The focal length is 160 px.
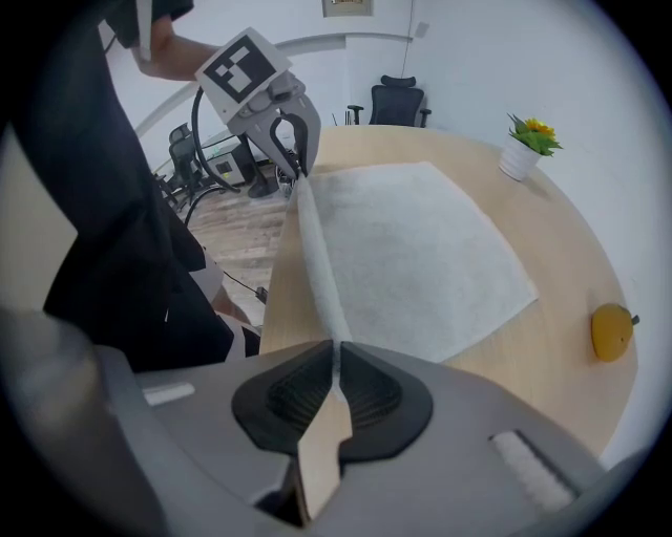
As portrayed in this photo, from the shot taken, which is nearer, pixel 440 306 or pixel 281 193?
pixel 440 306

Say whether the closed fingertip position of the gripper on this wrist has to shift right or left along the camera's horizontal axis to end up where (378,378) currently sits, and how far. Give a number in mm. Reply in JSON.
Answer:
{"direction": "right", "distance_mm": 26}

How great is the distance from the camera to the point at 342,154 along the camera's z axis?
0.305 metres

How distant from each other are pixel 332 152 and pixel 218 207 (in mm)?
2055

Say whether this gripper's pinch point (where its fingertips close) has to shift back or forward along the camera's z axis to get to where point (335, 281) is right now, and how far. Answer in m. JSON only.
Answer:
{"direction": "forward", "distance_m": 0.047}

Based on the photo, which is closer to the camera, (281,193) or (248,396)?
(248,396)

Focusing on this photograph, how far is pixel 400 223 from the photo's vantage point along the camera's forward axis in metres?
0.183

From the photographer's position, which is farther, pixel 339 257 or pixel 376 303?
pixel 339 257

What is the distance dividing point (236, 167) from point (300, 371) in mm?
2294

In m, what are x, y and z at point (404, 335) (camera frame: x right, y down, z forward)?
(0.055, 0.059, 0.119)

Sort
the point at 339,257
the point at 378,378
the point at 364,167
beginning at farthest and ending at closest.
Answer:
1. the point at 364,167
2. the point at 339,257
3. the point at 378,378

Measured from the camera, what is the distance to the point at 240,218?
4.778ft

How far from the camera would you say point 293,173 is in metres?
0.212

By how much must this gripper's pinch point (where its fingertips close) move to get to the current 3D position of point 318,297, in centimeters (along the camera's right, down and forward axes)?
(-1.1, -2.3, 3.4)

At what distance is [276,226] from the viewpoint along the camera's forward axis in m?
1.340

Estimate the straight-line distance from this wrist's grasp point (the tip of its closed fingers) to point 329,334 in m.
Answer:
0.018

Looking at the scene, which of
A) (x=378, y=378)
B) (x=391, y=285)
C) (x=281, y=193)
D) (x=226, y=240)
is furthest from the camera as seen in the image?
(x=281, y=193)

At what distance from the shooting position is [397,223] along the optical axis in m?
0.183

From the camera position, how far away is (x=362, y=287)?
0.476 ft

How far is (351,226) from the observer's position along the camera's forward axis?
18.7cm

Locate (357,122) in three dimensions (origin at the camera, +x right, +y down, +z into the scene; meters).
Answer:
(0.174, -1.323, 1.178)

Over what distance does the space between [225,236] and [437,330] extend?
175.1 cm

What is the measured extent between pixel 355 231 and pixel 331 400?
17.1cm

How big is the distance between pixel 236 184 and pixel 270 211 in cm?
96.3

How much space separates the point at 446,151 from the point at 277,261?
475 millimetres

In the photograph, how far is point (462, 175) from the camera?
247 mm

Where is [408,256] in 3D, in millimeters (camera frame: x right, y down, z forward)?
(74, -8, 158)
